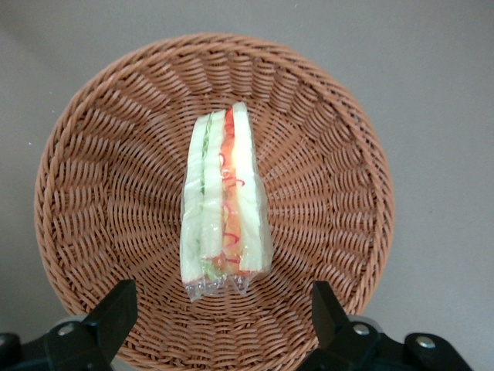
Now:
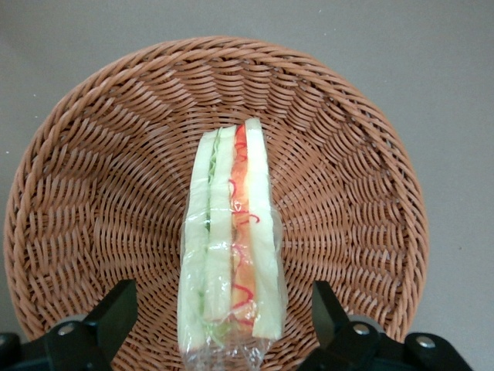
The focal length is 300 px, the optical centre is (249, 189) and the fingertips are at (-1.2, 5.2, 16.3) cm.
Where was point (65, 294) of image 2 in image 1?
[87, 261]
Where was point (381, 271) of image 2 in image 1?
[357, 231]
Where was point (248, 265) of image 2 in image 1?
[235, 216]
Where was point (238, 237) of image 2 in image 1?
[226, 196]
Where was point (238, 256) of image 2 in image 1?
[227, 211]
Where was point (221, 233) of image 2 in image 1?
[213, 193]
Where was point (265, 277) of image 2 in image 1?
[249, 226]
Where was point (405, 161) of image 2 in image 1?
[370, 132]
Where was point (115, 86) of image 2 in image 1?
[120, 80]
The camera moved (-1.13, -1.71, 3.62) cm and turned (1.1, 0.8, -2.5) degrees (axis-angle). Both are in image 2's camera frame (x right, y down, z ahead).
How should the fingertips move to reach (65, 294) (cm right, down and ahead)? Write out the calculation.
In image 1: (87, 261)
Lens distortion: small
Corrected for the turn = (87, 261) rotated by (-1.1, -0.8, 2.5) degrees = (78, 260)
Parallax in y = 260 − 294 = -34 px
Pixels from centre = 260 − 189 = 71 px
Depth = (focal length × move down − pixels from centre × move ahead) ÷ parallax = (300 × (-1.71) − 71 × 3.62) ÷ (-34) = (-513 − 257.02) ÷ (-34) = -770.02 ÷ (-34) = 22.6 cm
Right of the camera = (x − centre x) × depth ÷ focal length = (65 − 249) × 22.6 ÷ 300 = -13.9 cm
Down from the camera = (y − centre y) × depth ÷ focal length = (294 − 189) × 22.6 ÷ 300 = 7.9 cm
Offset = (right, down, depth) − fingertips = (-13.9, 7.9, 22.6) − (-1.2, 5.2, 16.3) = (-12.7, 2.7, 6.3) cm
Is that point where the fingertips would close? no
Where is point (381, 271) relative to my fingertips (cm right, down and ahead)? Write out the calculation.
In image 1: (357, 231)
Lens distortion: small
Corrected for the turn = (357, 231) rotated by (-1.1, -0.8, 2.5) degrees = (351, 241)
Parallax in x = 351 − 381 = -30 px
Pixels from centre = 351 − 249 = 102 px
Depth = (focal length × move right − pixels from centre × move ahead) ÷ parallax = (300 × (-1.13) − 102 × 3.62) ÷ (-30) = (-339 − 369.24) ÷ (-30) = -708.24 ÷ (-30) = 23.6 cm
Right of the camera = (x − centre x) × depth ÷ focal length = (381 − 249) × 23.6 ÷ 300 = 10.4 cm
Down from the camera = (y − centre y) × depth ÷ focal length = (271 − 189) × 23.6 ÷ 300 = 6.5 cm
Offset = (right, down, depth) − fingertips = (10.4, 6.5, 23.6) − (-1.2, 5.2, 16.3) = (11.6, 1.3, 7.3) cm
Is that point where the fingertips would close? no
